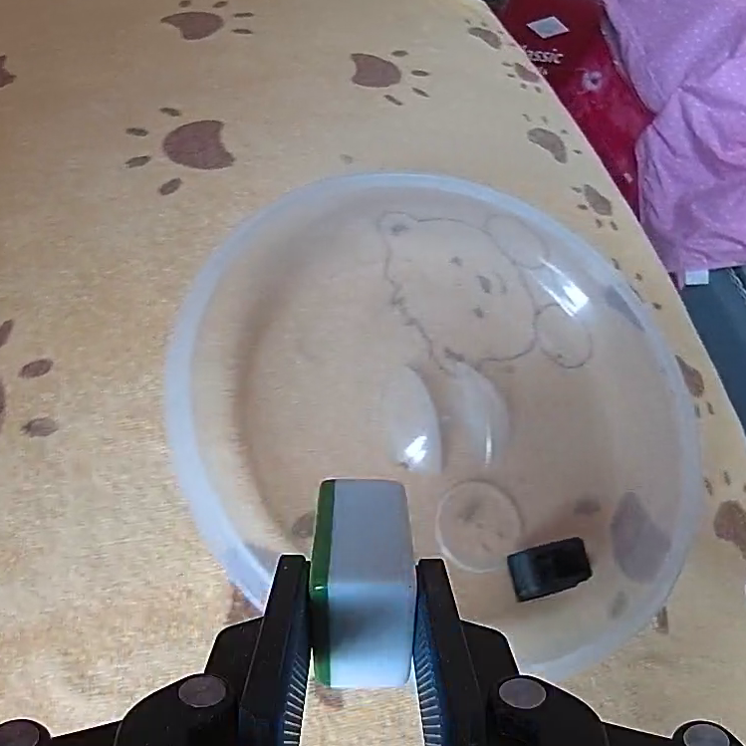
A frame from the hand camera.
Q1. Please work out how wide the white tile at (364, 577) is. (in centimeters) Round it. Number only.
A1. 2

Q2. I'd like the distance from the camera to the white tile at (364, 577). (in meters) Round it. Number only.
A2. 0.11

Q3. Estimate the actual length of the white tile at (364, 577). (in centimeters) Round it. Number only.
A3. 4

